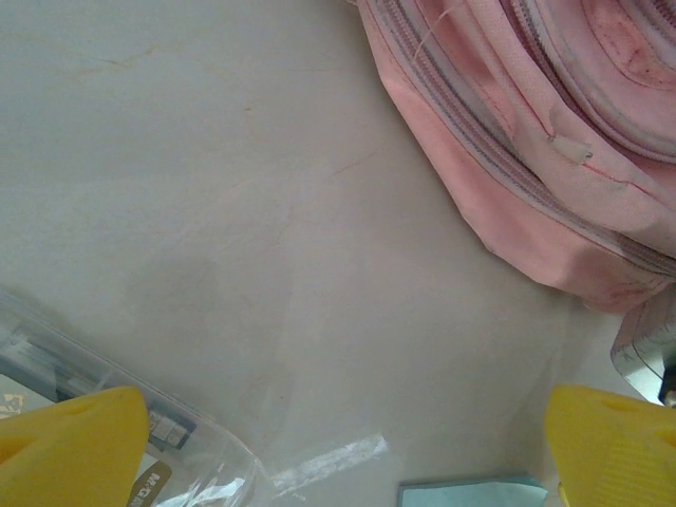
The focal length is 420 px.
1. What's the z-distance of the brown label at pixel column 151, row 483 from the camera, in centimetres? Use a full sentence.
The brown label at pixel column 151, row 483 sits 14.3 cm from the camera.
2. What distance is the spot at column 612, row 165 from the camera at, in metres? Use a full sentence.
Looking through the camera, the spot at column 612, row 165 is about 0.133 m away.
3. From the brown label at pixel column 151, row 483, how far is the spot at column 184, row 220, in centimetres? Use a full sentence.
Taking depth into account, the brown label at pixel column 151, row 483 and the spot at column 184, row 220 are 9.5 cm apart.
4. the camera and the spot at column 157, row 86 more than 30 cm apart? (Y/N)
N
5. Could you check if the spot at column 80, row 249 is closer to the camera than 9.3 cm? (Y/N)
N
